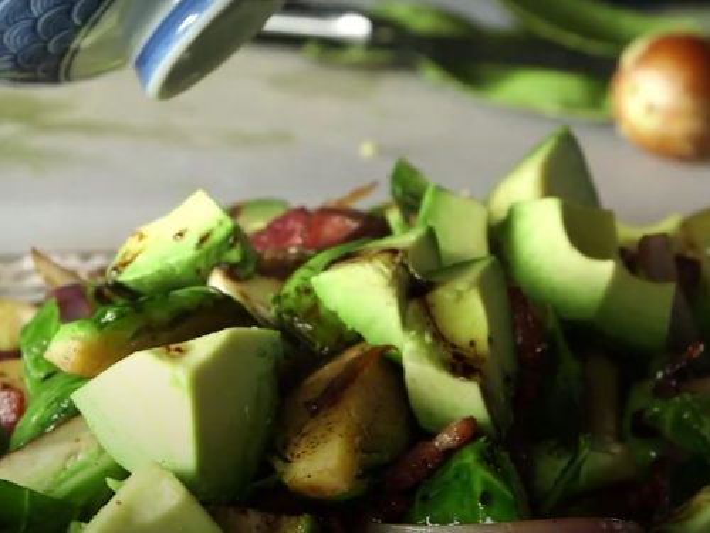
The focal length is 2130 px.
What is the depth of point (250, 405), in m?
0.377
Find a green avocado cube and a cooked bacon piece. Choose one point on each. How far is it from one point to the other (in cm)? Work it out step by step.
Green avocado cube: at (190, 408), depth ≈ 36.5 cm
Cooked bacon piece: at (310, 236), depth ≈ 44.5 cm
Difference across the image ≈ 3.6 cm
Depth difference = 44.5 - 36.5 = 8.0 cm
Distance = √(difference across the image² + depth difference²) = √(3.6² + 8.0²) = 8.8 cm
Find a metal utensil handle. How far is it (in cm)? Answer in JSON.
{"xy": [321, 26], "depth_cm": 68.8}
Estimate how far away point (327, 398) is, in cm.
38.5
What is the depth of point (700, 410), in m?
0.414
